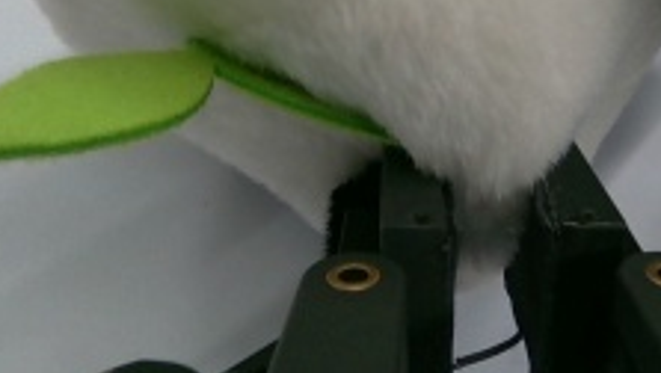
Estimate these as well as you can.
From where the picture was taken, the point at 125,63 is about 0.092 m away.
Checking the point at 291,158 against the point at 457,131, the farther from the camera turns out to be the point at 291,158.
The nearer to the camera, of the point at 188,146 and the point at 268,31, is the point at 268,31.
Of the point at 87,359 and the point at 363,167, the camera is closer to the point at 363,167.
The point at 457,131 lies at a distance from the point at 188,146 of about 0.102 m.
